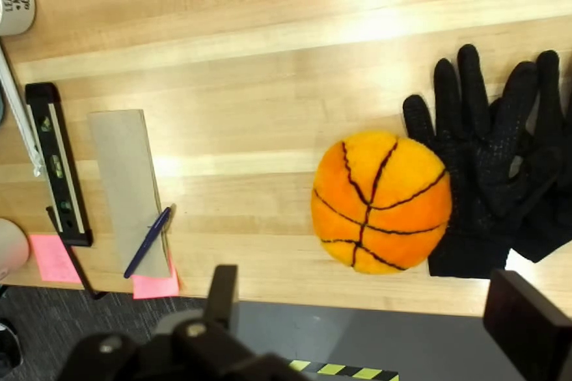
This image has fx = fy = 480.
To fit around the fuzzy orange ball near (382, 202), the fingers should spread 12.6 cm.
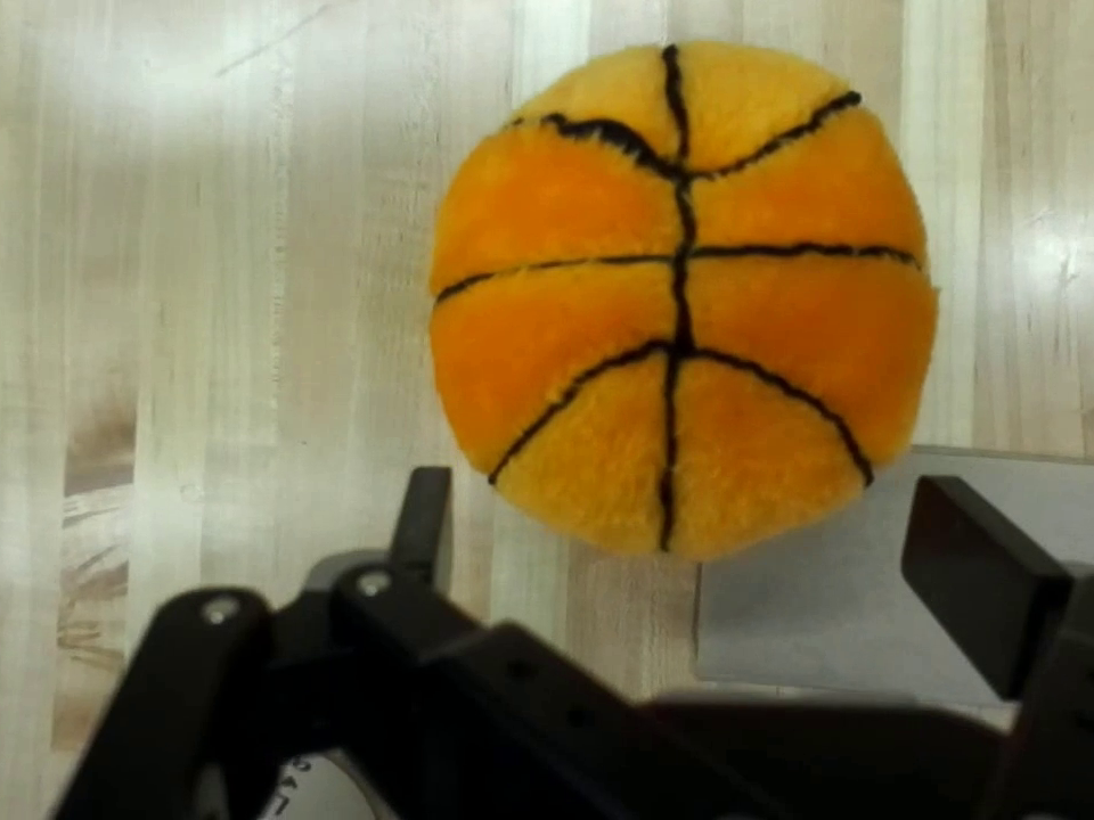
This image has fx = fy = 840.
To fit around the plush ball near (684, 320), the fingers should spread 12.5 cm.
